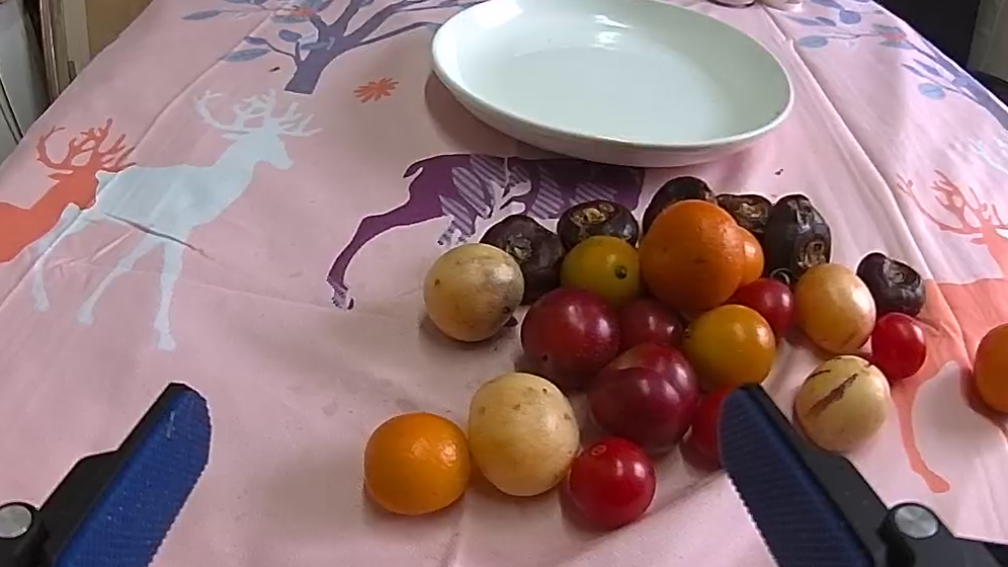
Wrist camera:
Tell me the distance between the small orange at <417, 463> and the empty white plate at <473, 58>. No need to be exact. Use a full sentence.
Going straight from the small orange at <417, 463> to the empty white plate at <473, 58> covers 328 mm.
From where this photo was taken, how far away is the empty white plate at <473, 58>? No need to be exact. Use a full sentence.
The range from the camera to the empty white plate at <473, 58> is 451 mm.
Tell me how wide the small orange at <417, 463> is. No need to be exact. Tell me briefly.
The small orange at <417, 463> has a width of 36 mm.
